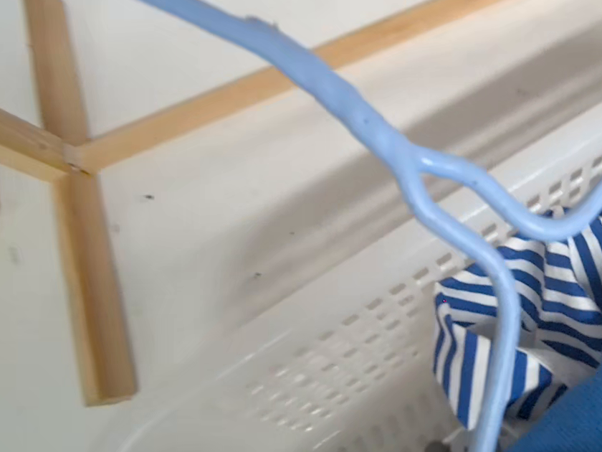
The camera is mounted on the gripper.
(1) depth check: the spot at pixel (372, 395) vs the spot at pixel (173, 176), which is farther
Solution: the spot at pixel (173, 176)
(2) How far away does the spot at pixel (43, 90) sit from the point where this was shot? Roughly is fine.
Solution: 361 mm
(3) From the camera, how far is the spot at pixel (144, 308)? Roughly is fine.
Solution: 323 mm
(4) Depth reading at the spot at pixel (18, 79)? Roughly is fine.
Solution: 401 mm
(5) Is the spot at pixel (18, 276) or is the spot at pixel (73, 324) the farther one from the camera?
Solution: the spot at pixel (18, 276)
